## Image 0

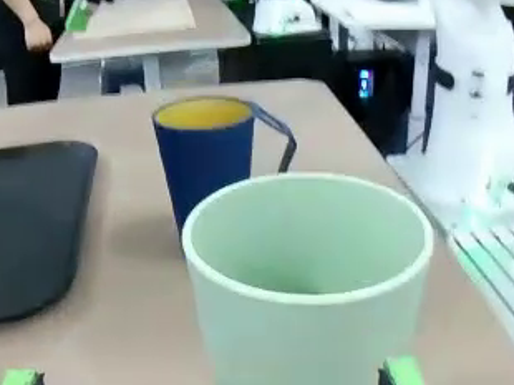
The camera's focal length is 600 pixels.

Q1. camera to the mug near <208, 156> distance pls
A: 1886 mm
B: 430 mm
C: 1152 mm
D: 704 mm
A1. B: 430 mm

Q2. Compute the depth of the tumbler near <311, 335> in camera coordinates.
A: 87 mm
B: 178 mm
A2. B: 178 mm

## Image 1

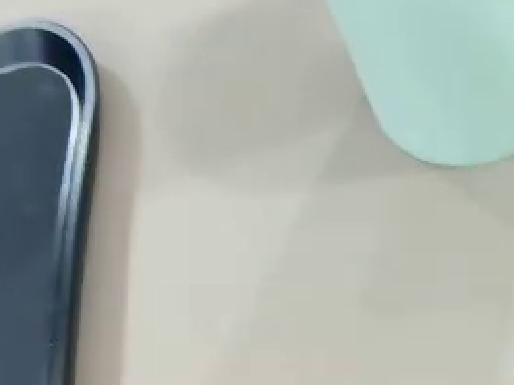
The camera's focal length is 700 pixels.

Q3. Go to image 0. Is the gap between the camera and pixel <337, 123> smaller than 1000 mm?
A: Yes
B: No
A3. A: Yes

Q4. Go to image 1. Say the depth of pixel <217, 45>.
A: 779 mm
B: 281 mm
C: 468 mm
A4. B: 281 mm

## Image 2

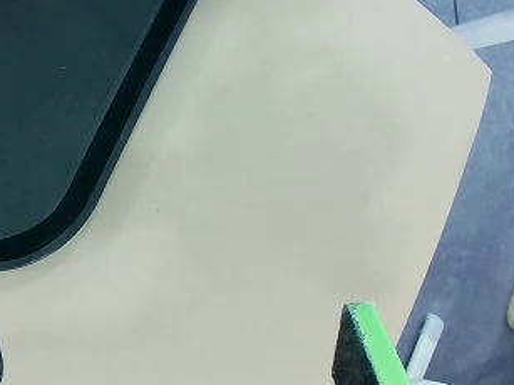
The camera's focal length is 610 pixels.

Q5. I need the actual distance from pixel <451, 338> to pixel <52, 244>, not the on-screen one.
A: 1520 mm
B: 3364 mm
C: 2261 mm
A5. A: 1520 mm

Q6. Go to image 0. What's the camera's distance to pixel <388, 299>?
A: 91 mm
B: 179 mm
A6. B: 179 mm

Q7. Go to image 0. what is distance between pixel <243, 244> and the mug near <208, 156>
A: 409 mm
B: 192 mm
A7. B: 192 mm

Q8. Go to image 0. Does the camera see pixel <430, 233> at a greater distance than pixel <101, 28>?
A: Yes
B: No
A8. B: No

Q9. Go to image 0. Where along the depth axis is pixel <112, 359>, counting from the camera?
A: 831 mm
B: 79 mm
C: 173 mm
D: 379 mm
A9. D: 379 mm

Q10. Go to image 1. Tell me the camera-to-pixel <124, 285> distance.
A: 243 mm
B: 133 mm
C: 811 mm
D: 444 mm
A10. A: 243 mm

